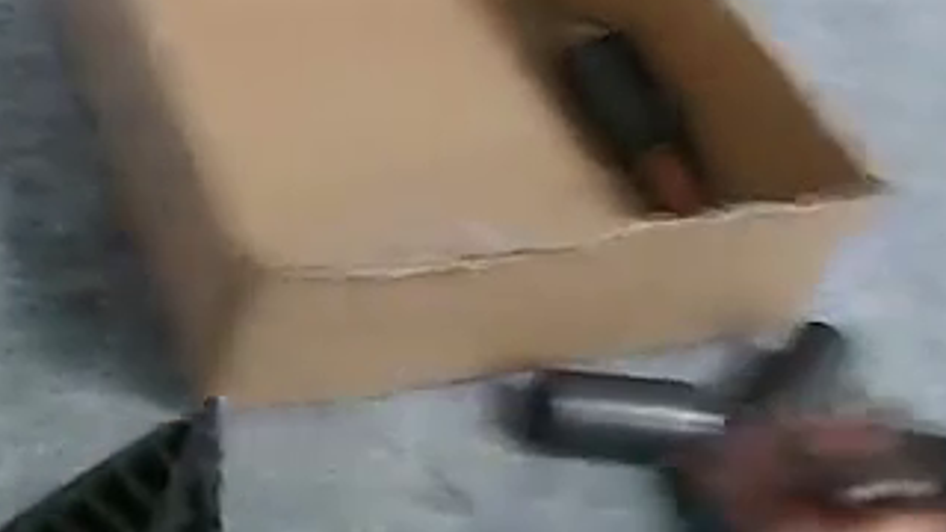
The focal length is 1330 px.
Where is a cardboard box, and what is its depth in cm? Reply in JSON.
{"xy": [373, 208], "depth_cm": 26.5}
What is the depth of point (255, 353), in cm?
22.5
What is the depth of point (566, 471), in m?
0.237
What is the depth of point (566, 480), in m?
0.236
